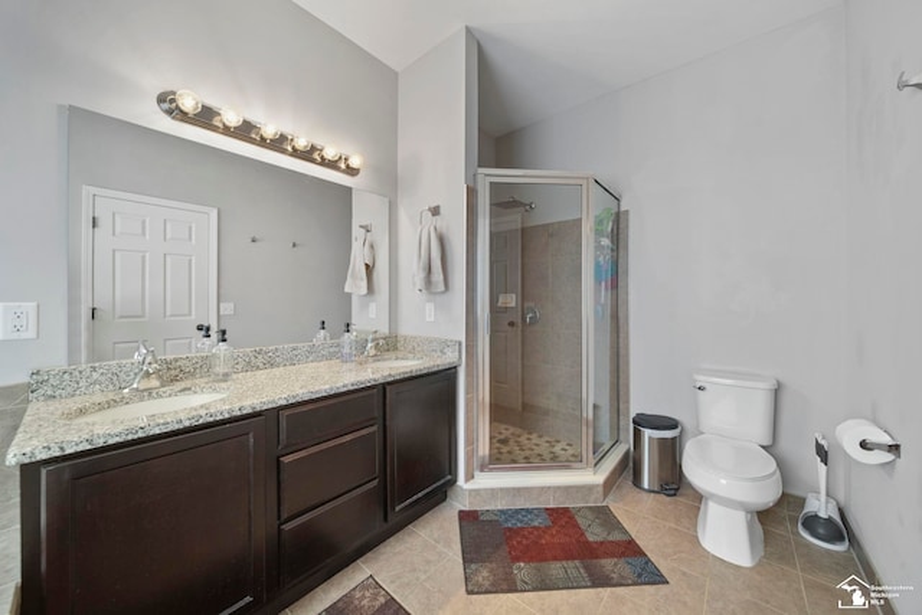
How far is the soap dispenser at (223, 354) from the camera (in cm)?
159.1
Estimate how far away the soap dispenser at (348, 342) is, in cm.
206.4
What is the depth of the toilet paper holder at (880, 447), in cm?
125.2
